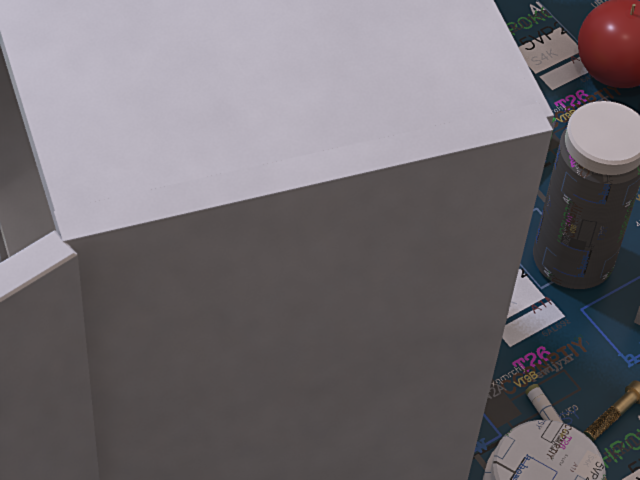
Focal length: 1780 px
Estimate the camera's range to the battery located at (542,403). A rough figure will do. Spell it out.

One hundred twenty-six centimetres

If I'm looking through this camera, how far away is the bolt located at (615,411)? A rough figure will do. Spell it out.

One hundred twenty-five centimetres

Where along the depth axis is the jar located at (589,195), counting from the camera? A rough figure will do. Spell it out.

One hundred twenty-three centimetres

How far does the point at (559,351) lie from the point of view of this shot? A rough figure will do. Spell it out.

One hundred thirty centimetres

